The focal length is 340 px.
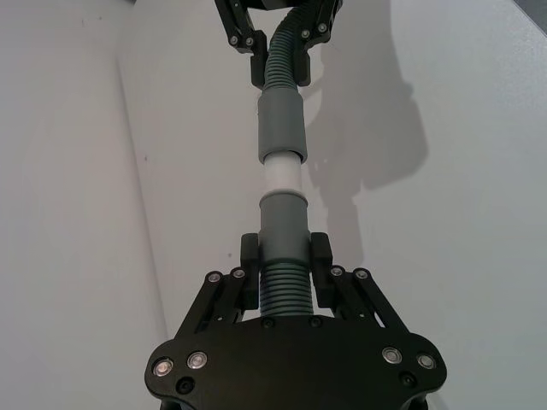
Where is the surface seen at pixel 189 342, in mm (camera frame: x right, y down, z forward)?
(-28, 46, 109)

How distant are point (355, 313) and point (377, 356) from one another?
0.027 m

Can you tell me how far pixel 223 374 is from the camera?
9.8cm

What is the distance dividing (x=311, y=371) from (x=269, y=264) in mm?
63

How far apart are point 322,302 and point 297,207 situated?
47 mm

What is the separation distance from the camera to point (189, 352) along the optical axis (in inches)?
4.17

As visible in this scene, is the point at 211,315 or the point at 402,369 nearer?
the point at 402,369

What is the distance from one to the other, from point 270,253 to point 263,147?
59 mm

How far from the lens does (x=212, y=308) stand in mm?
137

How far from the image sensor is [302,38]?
193 millimetres

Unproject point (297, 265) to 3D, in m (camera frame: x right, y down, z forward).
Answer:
(0.010, 0.030, 0.155)

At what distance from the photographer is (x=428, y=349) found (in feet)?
0.340

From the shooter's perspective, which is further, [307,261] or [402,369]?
[307,261]

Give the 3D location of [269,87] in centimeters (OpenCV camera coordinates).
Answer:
(-0.3, -6.4, 19.2)

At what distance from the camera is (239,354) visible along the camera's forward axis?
103mm

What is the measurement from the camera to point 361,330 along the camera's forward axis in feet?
0.363

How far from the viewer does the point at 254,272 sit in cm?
15.0

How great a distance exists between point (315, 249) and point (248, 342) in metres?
0.060

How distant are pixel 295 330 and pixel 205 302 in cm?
4.2

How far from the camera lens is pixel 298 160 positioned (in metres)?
0.181
